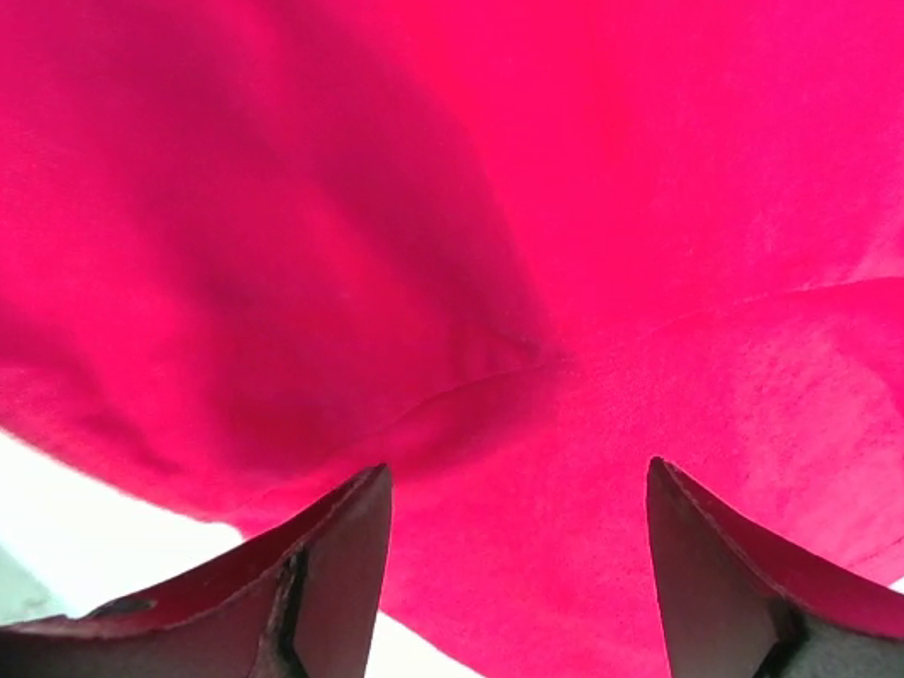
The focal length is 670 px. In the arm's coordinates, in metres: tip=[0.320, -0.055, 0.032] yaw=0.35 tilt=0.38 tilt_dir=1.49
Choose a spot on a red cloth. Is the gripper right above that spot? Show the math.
Red cloth: at (511, 242)
Going straight down, the gripper lands at: (503, 426)
Offset right in the picture ≈ 0.003 m
Offset up in the picture ≈ 0.048 m
Picture right, in the arm's axes = (cos(yaw), sin(yaw)) = (cos(0.35), sin(0.35)) = (0.939, 0.343)
Picture up, in the arm's axes = (-sin(yaw), cos(yaw)) = (-0.343, 0.939)
Move = offset right * picture right + offset up * picture up = 0.003 * (0.939, 0.343) + 0.048 * (-0.343, 0.939) = (-0.014, 0.046) m
New position = tip + move = (0.320, -0.055) + (-0.014, 0.046) = (0.306, -0.009) m
Length of the move = sqrt((-0.014)^2 + 0.046^2) = 0.048 m
Lined up (within 0.02 m)? 0.048 >= 0.02, so no
